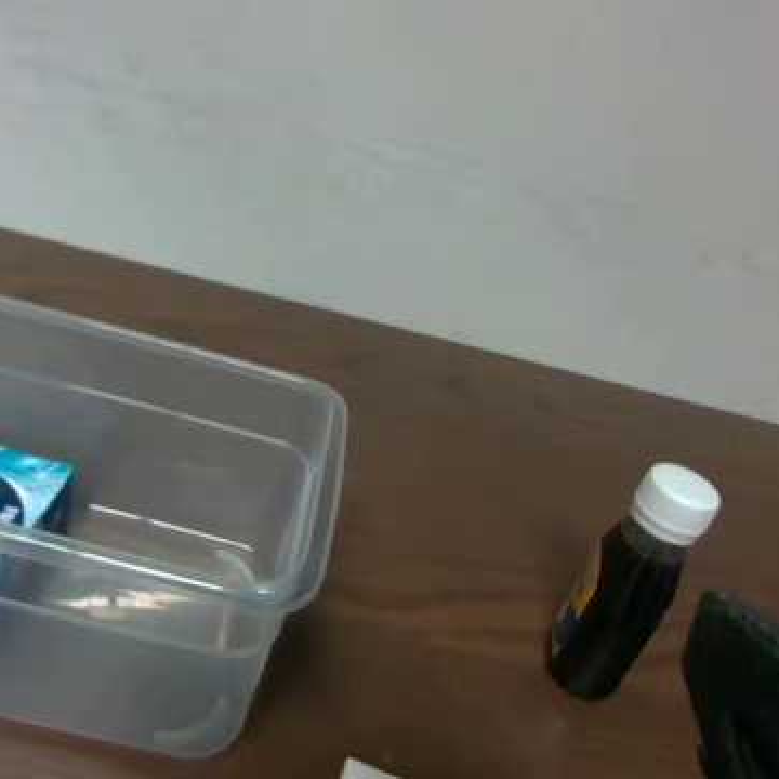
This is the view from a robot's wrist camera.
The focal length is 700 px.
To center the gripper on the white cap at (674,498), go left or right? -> Right.
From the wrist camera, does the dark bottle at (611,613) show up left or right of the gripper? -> Right.
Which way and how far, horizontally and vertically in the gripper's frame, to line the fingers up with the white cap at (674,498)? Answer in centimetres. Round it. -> Right: 13 centimetres and down: 8 centimetres.
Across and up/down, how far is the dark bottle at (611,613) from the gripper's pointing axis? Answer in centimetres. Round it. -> Right: 12 centimetres and down: 14 centimetres.
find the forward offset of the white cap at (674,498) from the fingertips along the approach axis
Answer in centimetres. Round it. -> 16 centimetres.
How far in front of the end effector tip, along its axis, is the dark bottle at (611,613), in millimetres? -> 160 millimetres.
